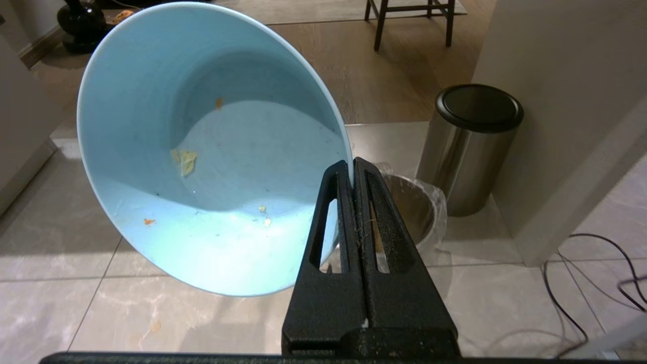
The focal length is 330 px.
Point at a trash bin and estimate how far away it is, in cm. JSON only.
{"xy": [477, 118], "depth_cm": 77.0}
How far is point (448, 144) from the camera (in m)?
0.80
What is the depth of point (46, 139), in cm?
111.5
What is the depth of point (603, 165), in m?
0.59
